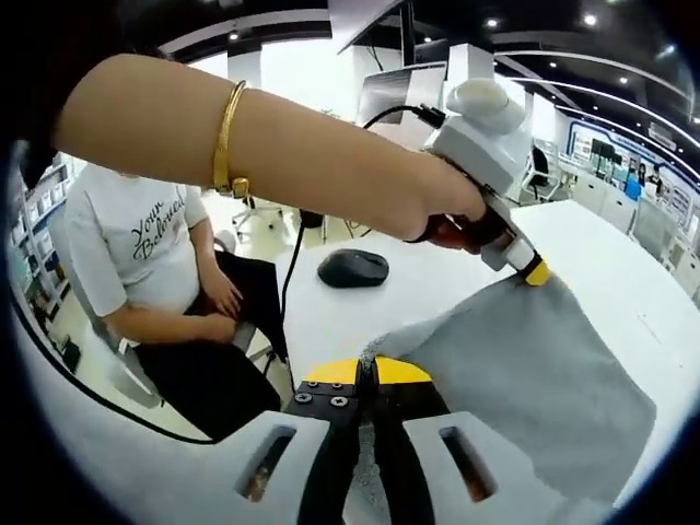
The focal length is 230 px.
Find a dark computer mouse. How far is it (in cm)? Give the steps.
Pixel: (346, 268)
Edges: (318, 268), (388, 268)
Size in the image = 388 - 318 = 70 px
Real size: about 9.9 cm
Depth = focal length * real size / size in the image = 230 * 9.9 / 70 = 32.5 cm
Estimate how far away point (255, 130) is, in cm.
9.3
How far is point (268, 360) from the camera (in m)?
0.97
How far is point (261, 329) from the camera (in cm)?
63.5
